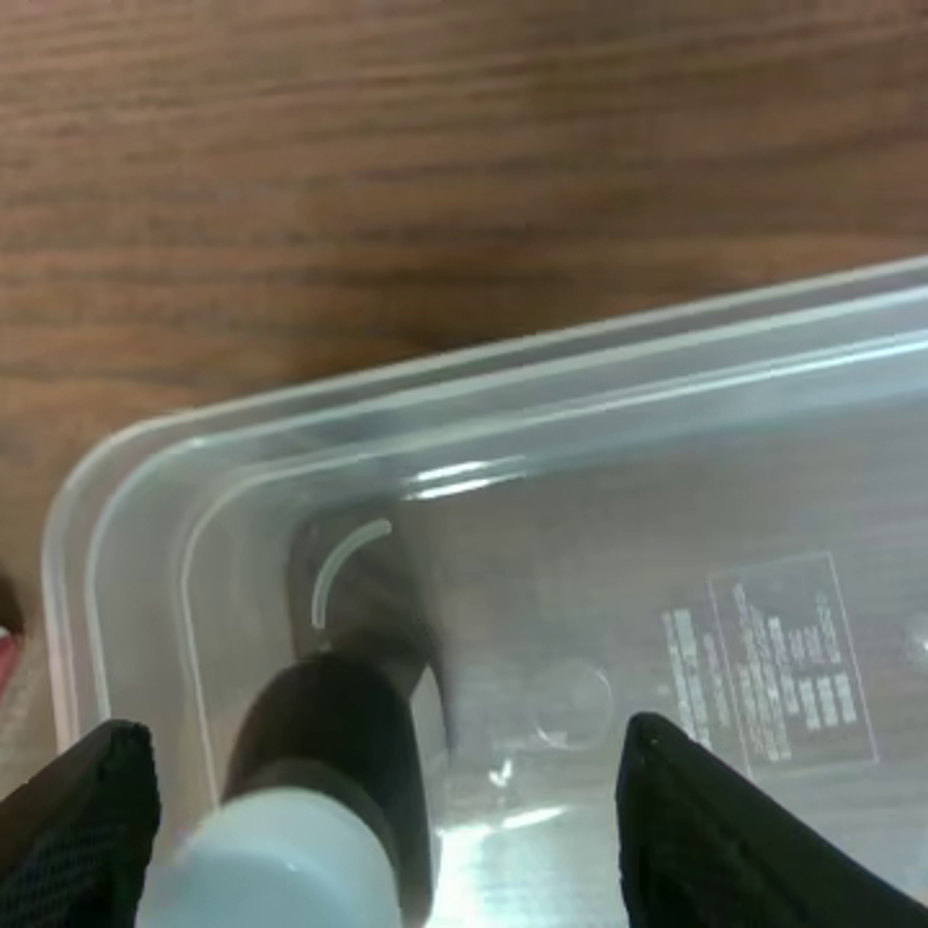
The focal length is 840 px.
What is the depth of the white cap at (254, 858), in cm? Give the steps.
Real size ~ 2.5 cm
Endpoints: (176, 858), (385, 858)
Apparent size = 385 - 176 = 209 px
Depth = focal length * real size / apparent size = 840 * 2.5 / 209 = 10.0 cm
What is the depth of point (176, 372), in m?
0.218
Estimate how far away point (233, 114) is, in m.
0.224
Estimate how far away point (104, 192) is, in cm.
22.5
